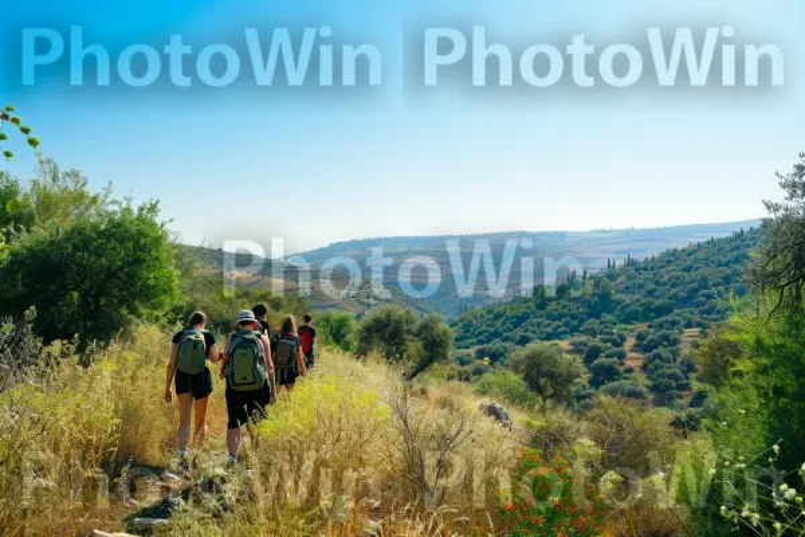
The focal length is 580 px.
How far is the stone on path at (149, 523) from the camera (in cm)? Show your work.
Edge pixels: (133, 521), (167, 523)
Physical size ≈ 29.4 cm
Size in pixels = √((167 - 133)² + (523 - 521)²) = 34 px
Depth = focal length × physical size / size in pixels = 580 × 29.4 / 34 = 501.5 cm
